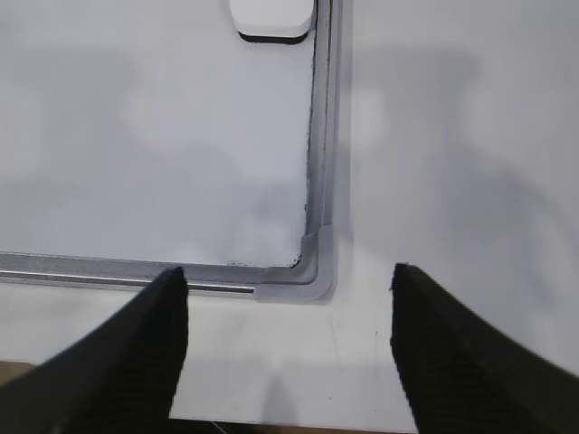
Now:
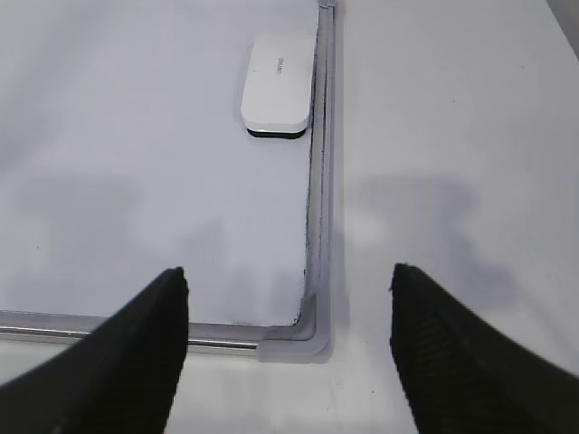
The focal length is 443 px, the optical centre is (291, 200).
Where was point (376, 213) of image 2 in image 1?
[387, 137]
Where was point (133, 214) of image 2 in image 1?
[113, 140]
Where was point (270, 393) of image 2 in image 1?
[269, 335]
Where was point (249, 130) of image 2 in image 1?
[240, 34]
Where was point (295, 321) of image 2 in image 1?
[295, 262]
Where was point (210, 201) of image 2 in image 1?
[198, 123]
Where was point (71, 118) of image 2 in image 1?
[33, 21]
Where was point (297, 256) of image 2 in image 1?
[297, 188]
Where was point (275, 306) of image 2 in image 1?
[274, 245]
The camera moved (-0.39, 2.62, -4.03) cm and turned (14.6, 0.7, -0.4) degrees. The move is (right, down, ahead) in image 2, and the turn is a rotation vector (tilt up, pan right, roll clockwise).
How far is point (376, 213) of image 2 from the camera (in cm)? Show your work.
Match in image 1: (387, 137)
Lens distortion: small
With the camera's turn undone = (387, 137) rotated by (-14.6, -0.7, 0.4) degrees = (381, 251)
Disparity in y = 251 - 213 = 38 px
Pixels from centre = 251 - 200 = 51 px
Depth = (focal length * move down - pixels from centre * move ahead) / disparity = (443 * 2.62 - 51 * (-4.03)) / 38 = (1160.66 - (-205.53)) / 38 = 1366.19 / 38 = 36.0 cm
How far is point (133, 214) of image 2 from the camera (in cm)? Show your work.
Match in image 1: (113, 140)
Lens distortion: small
With the camera's turn undone = (113, 140) rotated by (-14.6, -0.7, 0.4) degrees = (107, 252)
Disparity in y = 252 - 214 = 38 px
Pixels from centre = 252 - 200 = 52 px
Depth = (focal length * move down - pixels from centre * move ahead) / disparity = (443 * 2.62 - 52 * (-4.03)) / 38 = (1160.66 - (-209.56)) / 38 = 1370.22 / 38 = 36.1 cm
